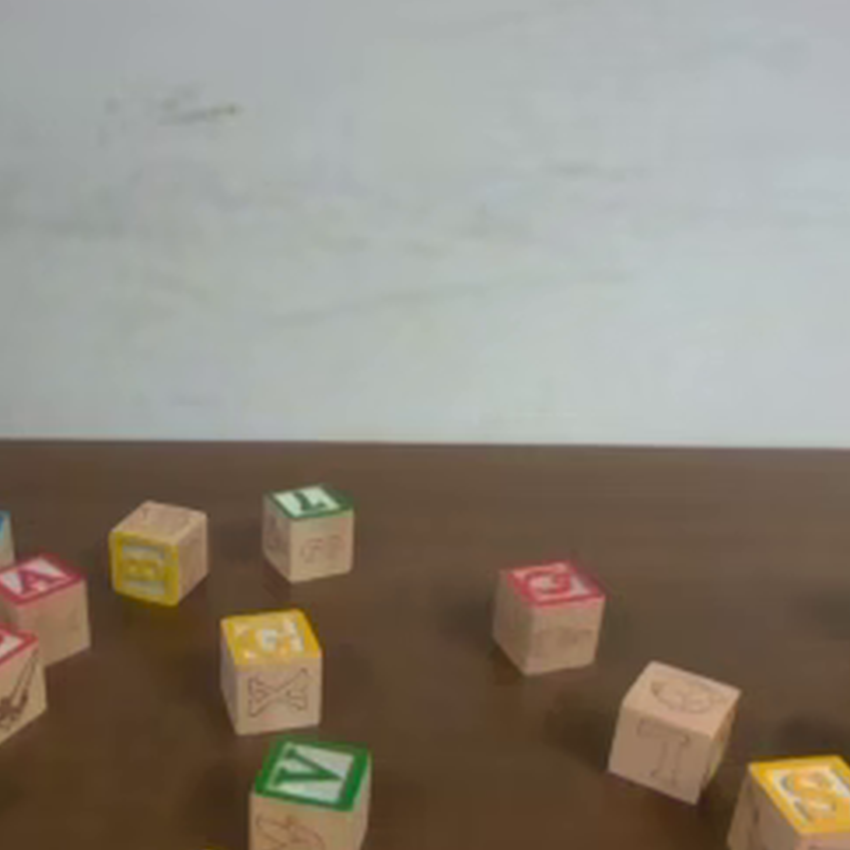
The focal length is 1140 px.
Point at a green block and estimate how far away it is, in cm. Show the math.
Location: (313, 767)
Endpoints: (264, 762), (360, 781)
Span in pixels = sqrt((360 - 264)^2 + (781 - 762)^2) = 98 px
True span ≈ 3.0 cm
Depth = focal length * true span / span in pixels = 1140 * 3.0 / 98 = 34.9 cm
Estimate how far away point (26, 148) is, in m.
0.559
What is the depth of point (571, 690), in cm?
43.2
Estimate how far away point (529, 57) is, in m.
0.536
